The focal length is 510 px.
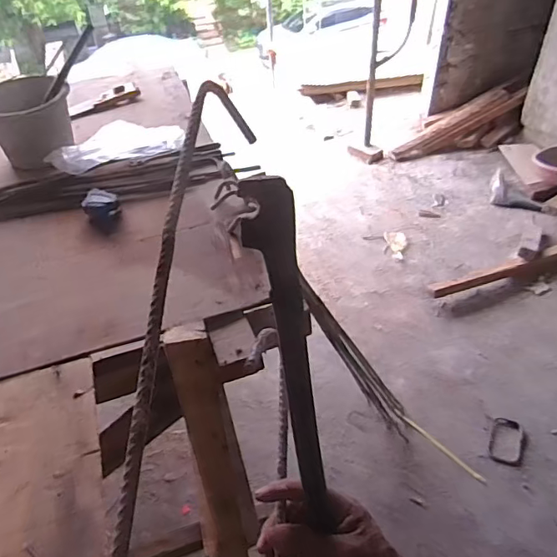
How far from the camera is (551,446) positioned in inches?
64.63

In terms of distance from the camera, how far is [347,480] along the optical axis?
163.8cm

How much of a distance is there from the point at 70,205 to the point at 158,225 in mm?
210

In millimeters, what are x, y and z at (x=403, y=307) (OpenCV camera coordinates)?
(519, 124, 2127)

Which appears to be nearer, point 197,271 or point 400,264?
point 197,271

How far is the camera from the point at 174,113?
55.48 inches

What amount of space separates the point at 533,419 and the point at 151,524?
4.255 feet

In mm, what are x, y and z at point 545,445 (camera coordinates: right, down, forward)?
(860, 540, 1647)

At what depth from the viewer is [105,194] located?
1.051m

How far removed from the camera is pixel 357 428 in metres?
1.709

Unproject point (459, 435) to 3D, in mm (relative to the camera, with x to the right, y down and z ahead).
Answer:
(595, 517, 1668)

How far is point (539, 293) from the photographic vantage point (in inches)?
86.24

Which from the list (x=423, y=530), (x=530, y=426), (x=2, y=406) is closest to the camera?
(x=2, y=406)

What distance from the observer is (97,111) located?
147.9 cm

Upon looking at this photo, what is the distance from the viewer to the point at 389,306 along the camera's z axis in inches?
84.12

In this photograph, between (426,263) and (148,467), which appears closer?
(148,467)

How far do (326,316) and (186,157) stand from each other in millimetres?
884

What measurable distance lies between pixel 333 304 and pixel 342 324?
0.383 ft

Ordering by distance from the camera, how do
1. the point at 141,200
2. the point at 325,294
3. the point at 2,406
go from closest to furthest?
the point at 2,406, the point at 141,200, the point at 325,294

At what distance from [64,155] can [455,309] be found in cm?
159.1

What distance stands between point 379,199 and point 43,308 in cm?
215.4

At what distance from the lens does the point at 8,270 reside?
960 millimetres

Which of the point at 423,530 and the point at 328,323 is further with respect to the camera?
the point at 423,530
